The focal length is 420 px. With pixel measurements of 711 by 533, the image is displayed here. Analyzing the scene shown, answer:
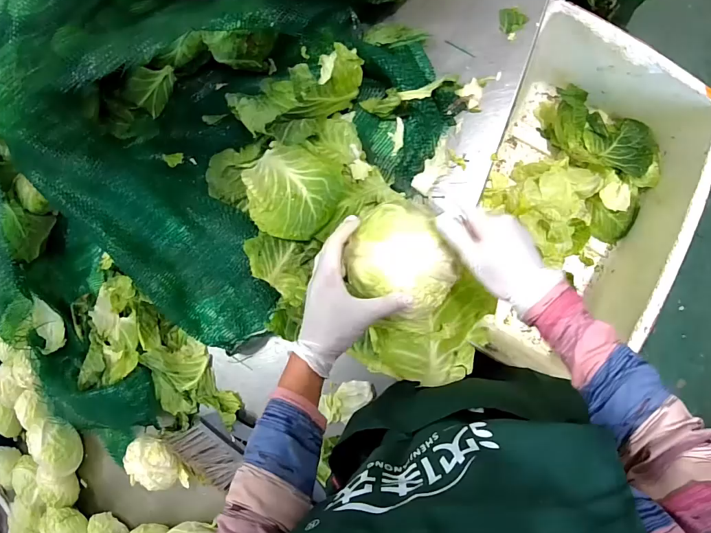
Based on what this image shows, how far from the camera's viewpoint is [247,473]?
347mm

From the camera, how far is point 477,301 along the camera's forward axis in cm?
53.3

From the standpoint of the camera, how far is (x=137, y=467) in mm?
593

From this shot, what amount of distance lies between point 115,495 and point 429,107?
0.974 metres

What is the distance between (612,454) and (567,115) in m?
0.817

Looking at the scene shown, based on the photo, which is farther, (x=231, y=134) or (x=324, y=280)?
(x=231, y=134)

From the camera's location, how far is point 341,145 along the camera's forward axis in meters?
0.569

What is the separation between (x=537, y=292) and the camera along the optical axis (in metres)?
0.378

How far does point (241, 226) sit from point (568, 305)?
1.462ft

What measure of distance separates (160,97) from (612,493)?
0.783m

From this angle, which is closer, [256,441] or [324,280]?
[256,441]

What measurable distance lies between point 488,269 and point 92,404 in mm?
661

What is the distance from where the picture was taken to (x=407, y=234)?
44.7 cm

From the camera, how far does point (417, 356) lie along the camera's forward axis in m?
0.559

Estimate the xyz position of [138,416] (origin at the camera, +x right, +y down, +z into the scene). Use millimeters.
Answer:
(-370, 251, 612)

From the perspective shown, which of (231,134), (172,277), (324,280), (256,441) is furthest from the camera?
(231,134)

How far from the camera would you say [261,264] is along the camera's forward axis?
1.843 feet

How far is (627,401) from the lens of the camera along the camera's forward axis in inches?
11.75

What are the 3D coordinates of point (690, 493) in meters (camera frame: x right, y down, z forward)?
(0.232, 0.164, 0.194)

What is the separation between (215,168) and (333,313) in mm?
366

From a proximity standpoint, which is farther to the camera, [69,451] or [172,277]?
[69,451]

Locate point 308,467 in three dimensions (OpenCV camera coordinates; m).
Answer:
(-0.049, 0.196, 0.379)

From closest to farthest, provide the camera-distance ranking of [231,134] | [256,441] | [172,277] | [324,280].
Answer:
[256,441] < [324,280] < [172,277] < [231,134]
